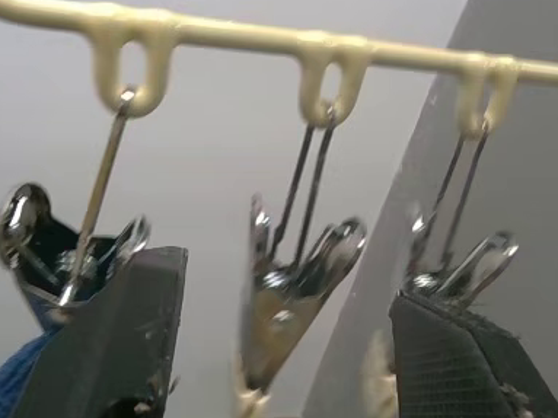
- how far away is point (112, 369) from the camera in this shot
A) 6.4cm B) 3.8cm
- A
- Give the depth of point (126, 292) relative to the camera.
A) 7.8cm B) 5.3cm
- A
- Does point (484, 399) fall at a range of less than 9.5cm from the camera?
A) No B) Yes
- B
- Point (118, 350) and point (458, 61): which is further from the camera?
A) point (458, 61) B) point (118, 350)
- A
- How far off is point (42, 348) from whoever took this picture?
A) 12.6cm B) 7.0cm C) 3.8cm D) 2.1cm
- B
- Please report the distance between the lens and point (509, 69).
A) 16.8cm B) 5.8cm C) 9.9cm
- A
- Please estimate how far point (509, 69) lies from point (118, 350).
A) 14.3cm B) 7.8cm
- A
